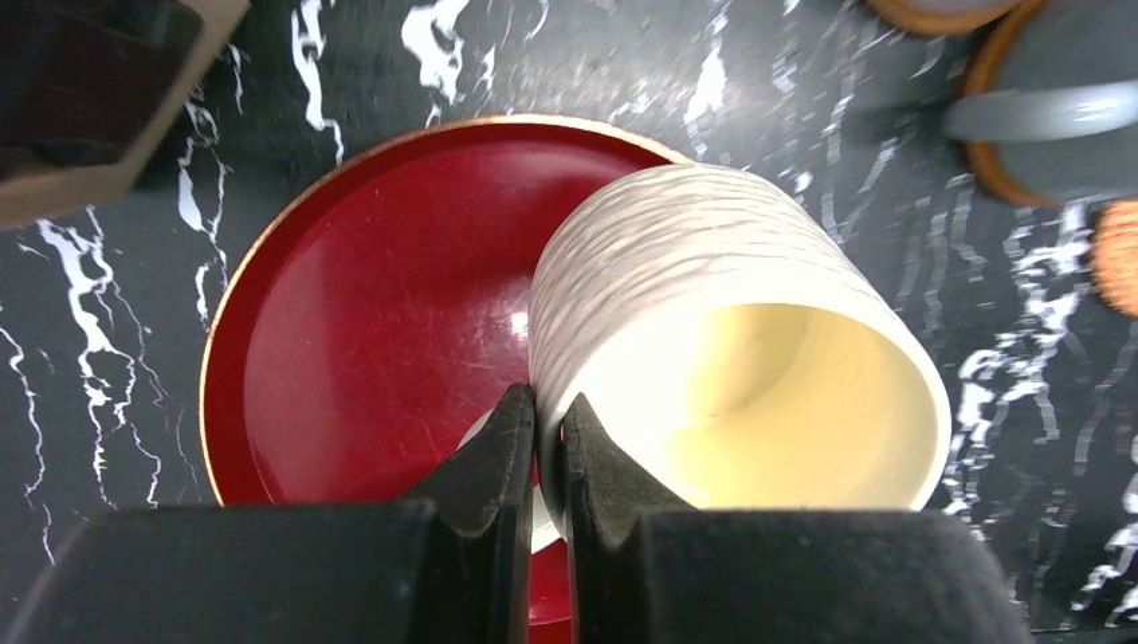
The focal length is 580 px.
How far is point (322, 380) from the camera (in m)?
0.289
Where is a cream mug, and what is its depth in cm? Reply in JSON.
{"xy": [745, 361], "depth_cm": 18.7}
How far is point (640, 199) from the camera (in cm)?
15.4
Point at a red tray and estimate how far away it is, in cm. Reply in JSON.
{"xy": [369, 341], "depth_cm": 28.5}
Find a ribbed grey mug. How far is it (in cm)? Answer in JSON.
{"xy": [1044, 113], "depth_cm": 21.4}
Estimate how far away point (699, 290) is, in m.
0.112
